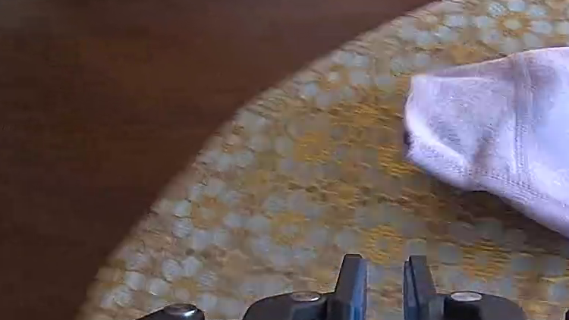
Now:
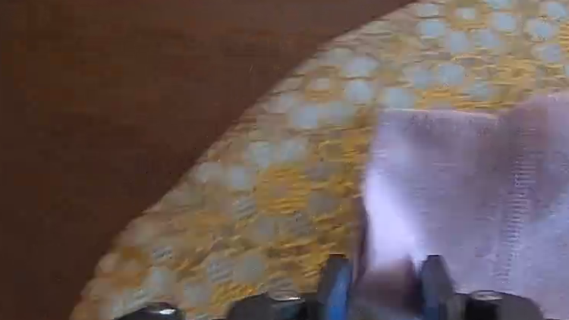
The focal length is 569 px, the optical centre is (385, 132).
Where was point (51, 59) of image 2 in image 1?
[77, 127]
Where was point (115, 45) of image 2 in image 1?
[133, 109]
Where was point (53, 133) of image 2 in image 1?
[86, 192]
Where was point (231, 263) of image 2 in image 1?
[215, 253]
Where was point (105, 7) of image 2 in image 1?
[121, 75]
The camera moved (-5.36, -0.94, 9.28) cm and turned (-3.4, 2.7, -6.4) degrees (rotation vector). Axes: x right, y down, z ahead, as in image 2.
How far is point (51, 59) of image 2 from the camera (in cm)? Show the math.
In image 1: (77, 127)
Lens distortion: too large to triangulate
Depth by eye ≈ 83.4 cm
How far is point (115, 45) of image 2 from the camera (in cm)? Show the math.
In image 1: (133, 109)
Lens distortion: too large to triangulate
Depth by eye ≈ 83.5 cm
